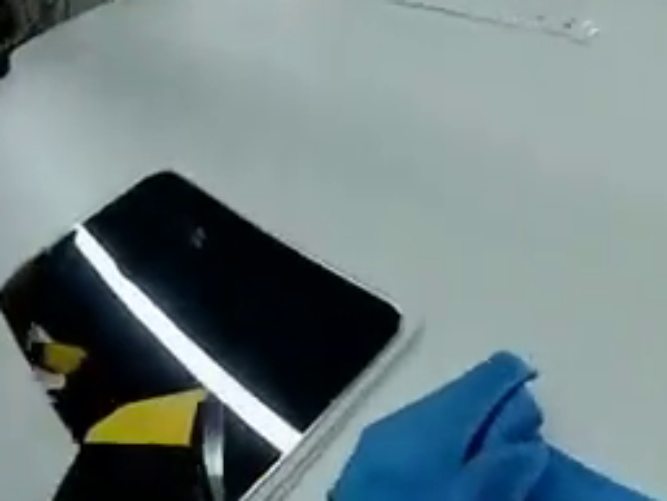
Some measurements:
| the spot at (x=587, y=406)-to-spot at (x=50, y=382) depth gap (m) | 0.053 |
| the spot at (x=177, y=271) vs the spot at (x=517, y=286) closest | spot at (x=517, y=286) |
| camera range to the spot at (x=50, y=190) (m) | 0.400 |
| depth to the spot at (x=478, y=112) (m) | 0.388 |
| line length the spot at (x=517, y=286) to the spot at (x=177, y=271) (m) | 0.186 |
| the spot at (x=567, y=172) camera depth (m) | 0.320 |
